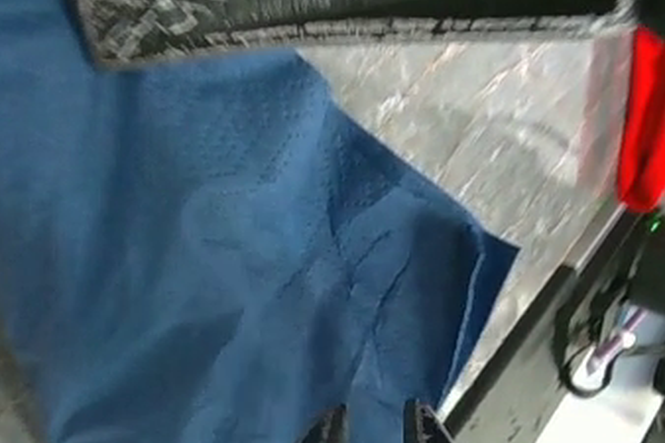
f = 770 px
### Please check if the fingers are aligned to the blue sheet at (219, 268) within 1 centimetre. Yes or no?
no

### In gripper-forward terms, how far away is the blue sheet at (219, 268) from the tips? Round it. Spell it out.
two centimetres

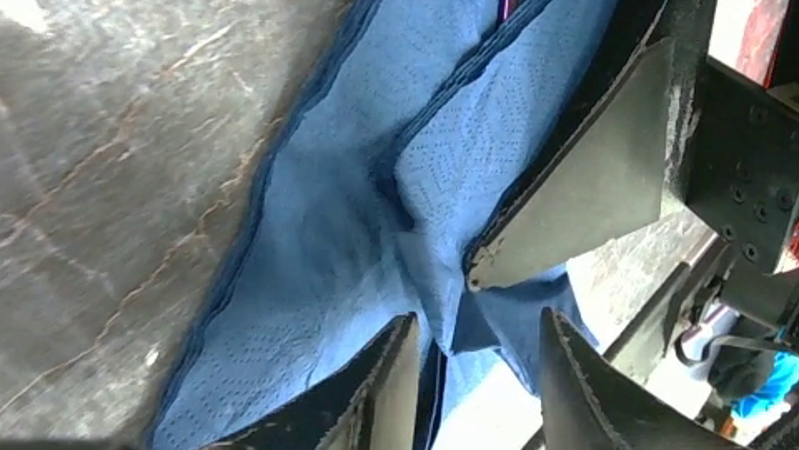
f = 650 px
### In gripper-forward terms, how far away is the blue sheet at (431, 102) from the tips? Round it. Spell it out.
three centimetres

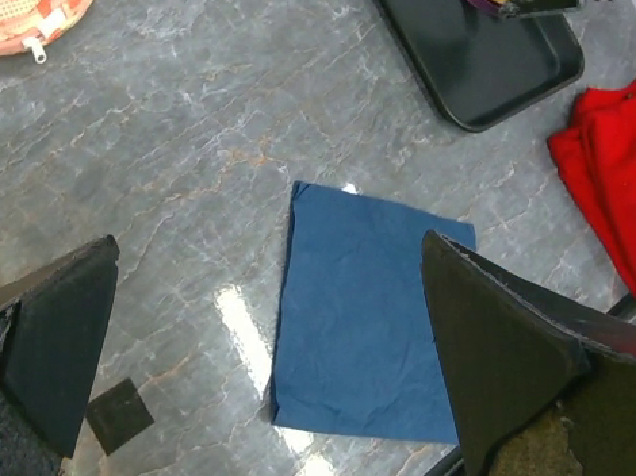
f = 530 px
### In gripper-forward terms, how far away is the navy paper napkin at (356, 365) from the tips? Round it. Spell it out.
eight centimetres

